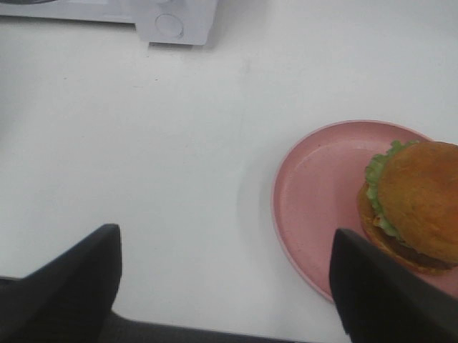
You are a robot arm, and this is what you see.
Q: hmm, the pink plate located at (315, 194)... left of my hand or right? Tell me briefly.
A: For the pink plate located at (315, 194), it's right.
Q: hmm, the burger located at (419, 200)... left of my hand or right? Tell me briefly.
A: For the burger located at (419, 200), it's right.
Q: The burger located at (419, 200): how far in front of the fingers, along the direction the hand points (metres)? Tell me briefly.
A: The burger located at (419, 200): 0.160 metres.
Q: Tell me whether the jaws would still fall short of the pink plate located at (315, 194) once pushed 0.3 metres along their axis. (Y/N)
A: N
